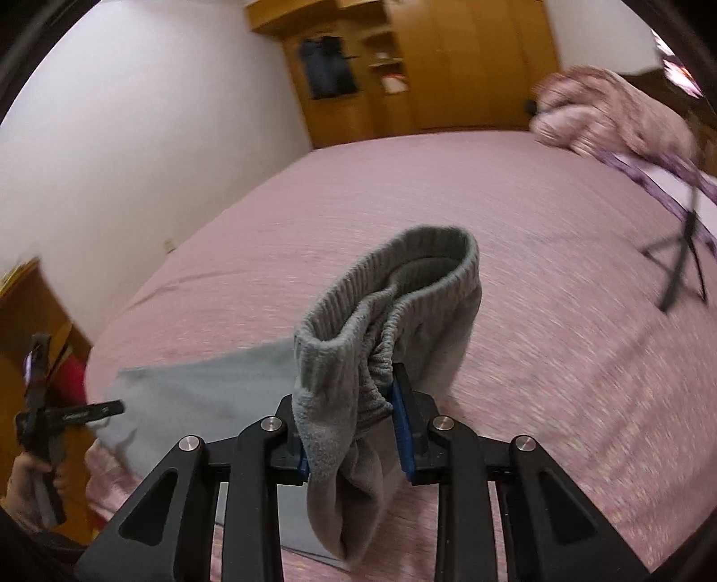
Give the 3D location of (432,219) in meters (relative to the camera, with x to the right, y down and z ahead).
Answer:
(0.132, -0.141, 0.429)

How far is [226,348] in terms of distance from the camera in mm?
300

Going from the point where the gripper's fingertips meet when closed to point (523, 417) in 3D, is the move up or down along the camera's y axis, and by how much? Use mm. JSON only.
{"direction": "down", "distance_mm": 52}

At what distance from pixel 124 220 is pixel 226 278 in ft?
4.35

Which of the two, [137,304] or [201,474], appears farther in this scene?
[137,304]

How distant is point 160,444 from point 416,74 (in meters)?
2.77

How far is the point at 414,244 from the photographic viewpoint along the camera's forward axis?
126mm

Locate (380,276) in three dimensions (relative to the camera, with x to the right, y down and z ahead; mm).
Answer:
(12, -12, 120)

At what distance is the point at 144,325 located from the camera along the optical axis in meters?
0.39

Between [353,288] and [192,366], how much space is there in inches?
11.00

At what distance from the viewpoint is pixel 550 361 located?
0.642ft

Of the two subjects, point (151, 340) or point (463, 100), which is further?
point (463, 100)

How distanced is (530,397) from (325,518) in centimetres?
17.9

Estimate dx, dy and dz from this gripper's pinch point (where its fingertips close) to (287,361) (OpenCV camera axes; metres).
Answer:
(-0.067, 0.021, 0.134)

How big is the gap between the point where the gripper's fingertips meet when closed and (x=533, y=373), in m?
0.17

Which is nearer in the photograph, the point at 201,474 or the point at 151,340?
the point at 201,474

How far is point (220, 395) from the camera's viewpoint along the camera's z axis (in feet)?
0.81

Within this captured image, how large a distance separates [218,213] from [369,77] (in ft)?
6.58

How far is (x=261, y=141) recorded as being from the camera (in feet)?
6.72

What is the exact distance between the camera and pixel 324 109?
2.45 m

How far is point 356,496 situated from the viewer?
0.10 m

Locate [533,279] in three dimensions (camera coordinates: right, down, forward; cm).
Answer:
(21.4, -3.0, 27.6)

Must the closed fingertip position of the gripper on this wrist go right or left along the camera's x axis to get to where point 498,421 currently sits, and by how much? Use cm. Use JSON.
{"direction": "right", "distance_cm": 11.0}

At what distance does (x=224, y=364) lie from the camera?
281 millimetres

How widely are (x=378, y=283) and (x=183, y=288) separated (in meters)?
0.47

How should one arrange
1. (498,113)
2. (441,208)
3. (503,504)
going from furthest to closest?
(498,113)
(441,208)
(503,504)

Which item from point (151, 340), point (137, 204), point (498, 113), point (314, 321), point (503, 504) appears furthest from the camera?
point (498, 113)
